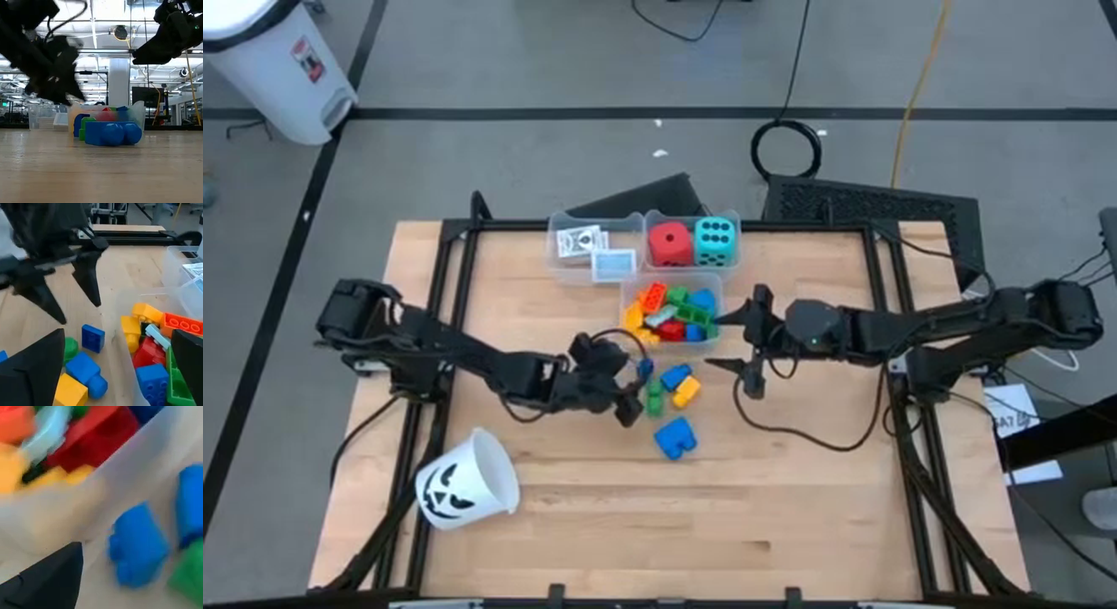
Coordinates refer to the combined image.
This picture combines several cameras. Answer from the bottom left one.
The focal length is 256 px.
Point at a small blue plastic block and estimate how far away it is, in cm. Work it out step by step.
Pixel: (137, 544)
Opposite edges: (119, 516), (151, 580)
Span in the image = √((151 - 119)² + (580 - 516)²) = 72 px
Physical span ≈ 4.5 cm
Depth = focal length × physical span / span in the image = 256 × 4.5 / 72 = 16.0 cm
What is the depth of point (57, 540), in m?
0.179
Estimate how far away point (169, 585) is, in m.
0.175
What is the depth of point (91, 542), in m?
0.189
